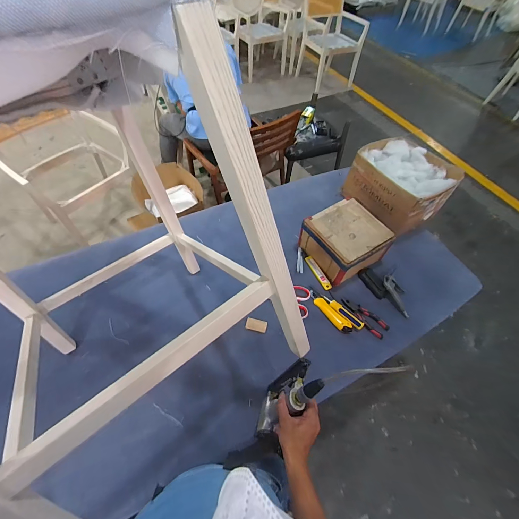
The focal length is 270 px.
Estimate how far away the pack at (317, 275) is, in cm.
89.4
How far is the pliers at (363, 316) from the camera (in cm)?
82.2
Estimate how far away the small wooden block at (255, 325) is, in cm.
79.8
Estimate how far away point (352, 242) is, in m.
0.835
